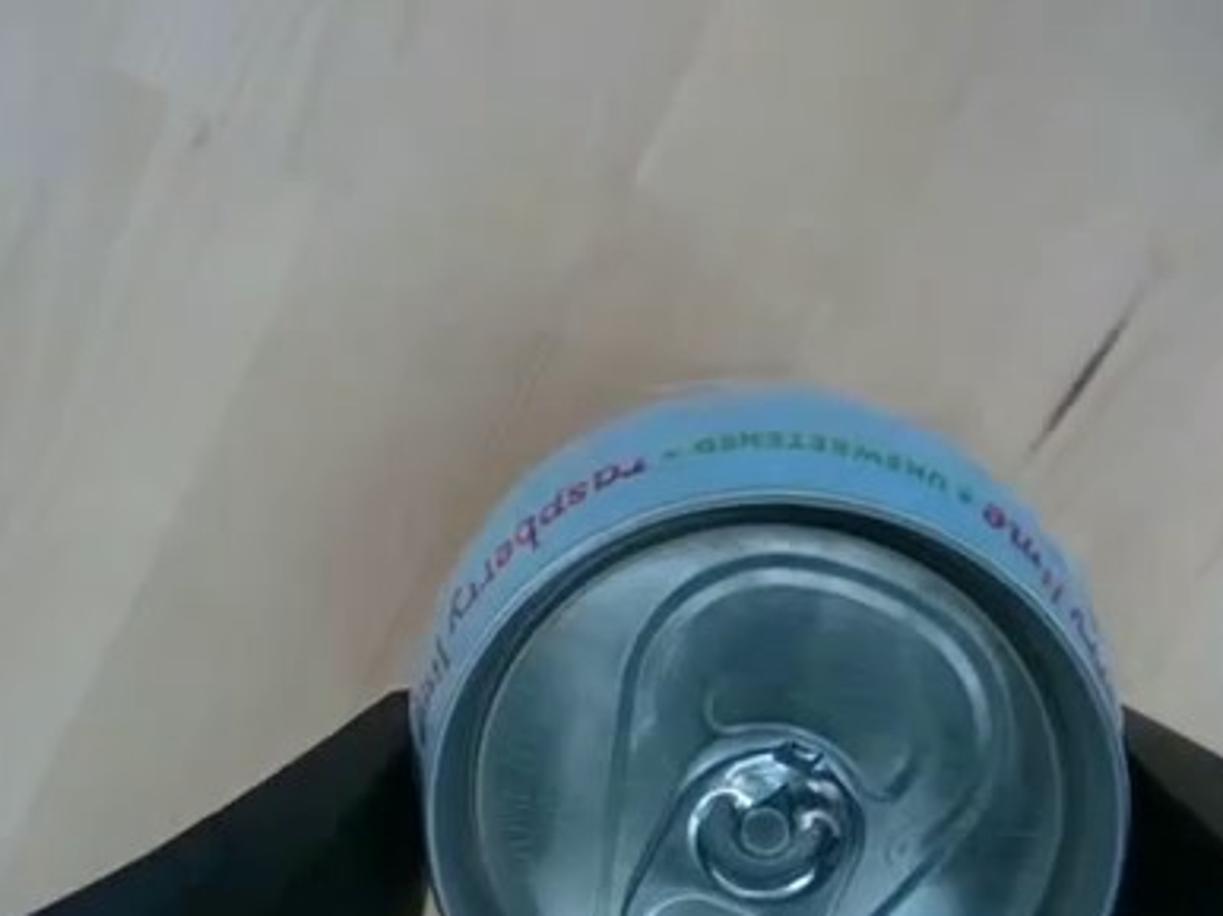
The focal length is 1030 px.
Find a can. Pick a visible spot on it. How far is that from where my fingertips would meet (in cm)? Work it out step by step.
Where the fingertips would meet: at (690, 736), depth ≈ 11.0 cm
Can: at (765, 705), depth ≈ 8.0 cm
Forward = object depth − fingertip depth = 8.0 − 11.0 = -3.0 cm
Right of the fingertips ≈ 0.3 cm
Down from the fingertips ≈ -0.8 cm
Total distance = √(forward² + right² + down²) = √((-3.0)² + 0.3² + (-0.8)²) = 3.1 cm
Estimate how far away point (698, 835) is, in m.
0.081
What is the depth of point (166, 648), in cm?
19.5
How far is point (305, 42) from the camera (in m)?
0.181
